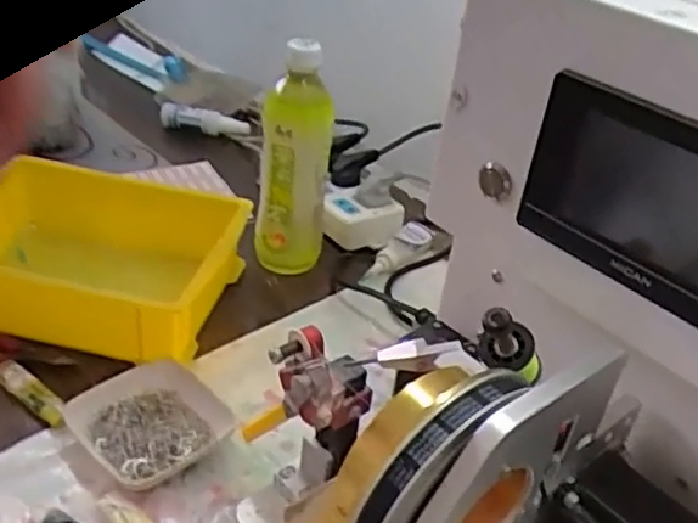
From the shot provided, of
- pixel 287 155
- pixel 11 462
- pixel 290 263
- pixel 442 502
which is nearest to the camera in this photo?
pixel 442 502

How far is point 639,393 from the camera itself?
414 millimetres

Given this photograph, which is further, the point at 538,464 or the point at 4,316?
the point at 4,316

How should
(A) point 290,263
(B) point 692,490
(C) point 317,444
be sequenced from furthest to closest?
(A) point 290,263
(C) point 317,444
(B) point 692,490

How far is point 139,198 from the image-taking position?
697 mm

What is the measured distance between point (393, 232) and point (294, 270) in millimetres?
115

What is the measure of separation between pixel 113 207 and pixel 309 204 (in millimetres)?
187

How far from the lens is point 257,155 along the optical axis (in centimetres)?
89.9

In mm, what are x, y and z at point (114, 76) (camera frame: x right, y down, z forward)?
(-342, -271, 1089)

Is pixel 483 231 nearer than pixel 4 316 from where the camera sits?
Yes

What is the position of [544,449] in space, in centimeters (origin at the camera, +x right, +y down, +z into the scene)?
(8.9, 8.6, 34.0)

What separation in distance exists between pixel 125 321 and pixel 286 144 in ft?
0.677

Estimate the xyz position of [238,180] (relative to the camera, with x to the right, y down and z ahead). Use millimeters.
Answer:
(-135, -99, 915)

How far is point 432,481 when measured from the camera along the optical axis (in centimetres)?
30.5

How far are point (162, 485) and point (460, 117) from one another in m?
0.315

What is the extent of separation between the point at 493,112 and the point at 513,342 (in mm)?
121

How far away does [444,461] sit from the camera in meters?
0.306

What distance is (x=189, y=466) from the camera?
51.7 centimetres

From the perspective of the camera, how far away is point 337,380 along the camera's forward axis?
1.390ft

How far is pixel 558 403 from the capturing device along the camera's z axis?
0.321 m

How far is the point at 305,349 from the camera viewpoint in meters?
0.427

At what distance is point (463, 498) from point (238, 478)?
0.822 feet

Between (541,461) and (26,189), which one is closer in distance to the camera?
(541,461)
